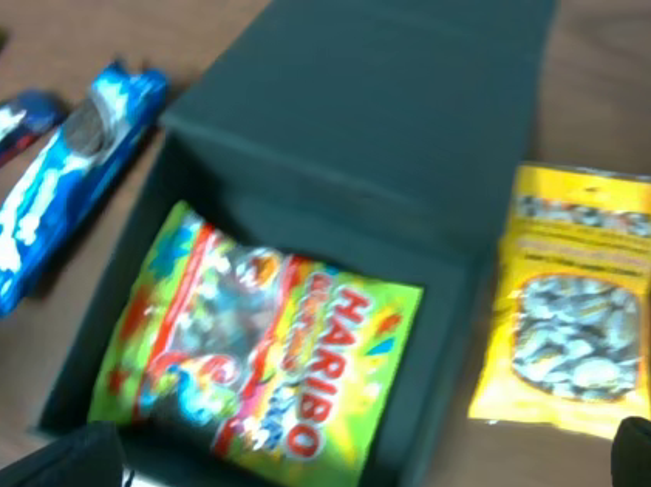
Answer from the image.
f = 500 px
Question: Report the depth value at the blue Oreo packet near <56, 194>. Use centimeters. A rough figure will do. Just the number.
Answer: 32

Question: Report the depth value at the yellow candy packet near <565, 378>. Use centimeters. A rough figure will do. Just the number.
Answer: 31

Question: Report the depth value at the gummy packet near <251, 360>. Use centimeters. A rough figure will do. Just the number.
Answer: 31

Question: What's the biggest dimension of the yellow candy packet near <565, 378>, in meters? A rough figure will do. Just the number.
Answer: 0.17

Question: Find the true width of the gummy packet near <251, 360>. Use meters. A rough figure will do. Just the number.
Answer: 0.17

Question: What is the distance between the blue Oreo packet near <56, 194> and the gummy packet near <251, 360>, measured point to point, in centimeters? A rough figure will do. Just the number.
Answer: 17

